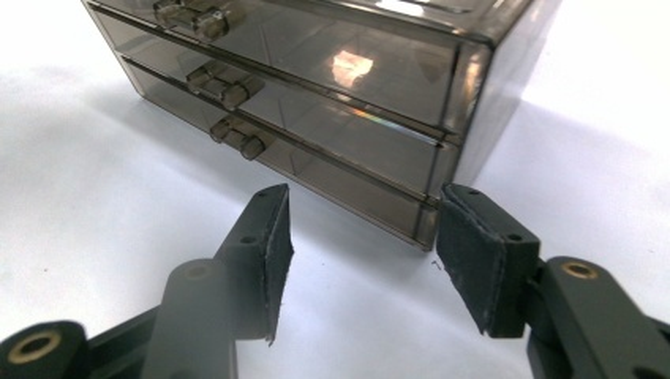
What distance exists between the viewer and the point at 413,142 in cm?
11.6

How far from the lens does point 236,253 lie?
0.071m

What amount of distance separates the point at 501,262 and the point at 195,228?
0.495 ft

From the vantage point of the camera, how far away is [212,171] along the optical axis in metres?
0.201

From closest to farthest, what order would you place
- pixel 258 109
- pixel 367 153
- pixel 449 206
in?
pixel 449 206, pixel 367 153, pixel 258 109

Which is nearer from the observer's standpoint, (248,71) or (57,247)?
(248,71)

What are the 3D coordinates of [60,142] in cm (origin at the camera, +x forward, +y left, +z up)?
(22.9, 18.4, 3.2)

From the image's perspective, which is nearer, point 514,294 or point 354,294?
point 514,294

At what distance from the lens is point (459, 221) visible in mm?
88

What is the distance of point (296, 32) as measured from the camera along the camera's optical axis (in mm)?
116

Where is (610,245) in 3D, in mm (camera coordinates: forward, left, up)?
(154, -126, -25)

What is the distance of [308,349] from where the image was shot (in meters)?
0.137

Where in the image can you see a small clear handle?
(240, 138)

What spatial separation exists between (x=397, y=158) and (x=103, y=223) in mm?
162

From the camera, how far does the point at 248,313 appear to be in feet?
0.248

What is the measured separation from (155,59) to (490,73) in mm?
185

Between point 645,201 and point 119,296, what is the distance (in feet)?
0.843

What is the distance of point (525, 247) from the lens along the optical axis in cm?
7.0
